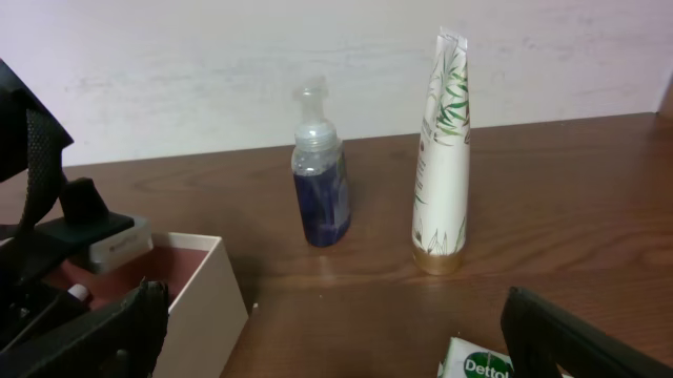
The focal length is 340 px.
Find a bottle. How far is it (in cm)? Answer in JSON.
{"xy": [319, 161], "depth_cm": 32.6}
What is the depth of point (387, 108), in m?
0.569
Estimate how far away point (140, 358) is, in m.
0.084
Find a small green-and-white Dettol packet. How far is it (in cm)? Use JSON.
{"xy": [473, 361], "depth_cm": 21.6}
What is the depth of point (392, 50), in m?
0.519
